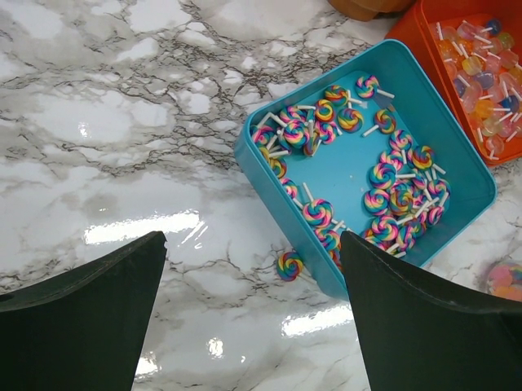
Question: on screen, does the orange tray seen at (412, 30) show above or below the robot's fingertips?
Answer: Above

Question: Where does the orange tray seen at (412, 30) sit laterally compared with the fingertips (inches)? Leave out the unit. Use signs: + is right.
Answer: 6.2

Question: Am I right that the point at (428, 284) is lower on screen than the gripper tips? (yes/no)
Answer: Yes

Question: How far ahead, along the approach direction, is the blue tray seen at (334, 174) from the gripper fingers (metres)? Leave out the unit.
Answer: 0.142

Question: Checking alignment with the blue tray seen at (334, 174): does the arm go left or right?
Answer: right

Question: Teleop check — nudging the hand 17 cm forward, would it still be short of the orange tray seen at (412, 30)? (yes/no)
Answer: Yes

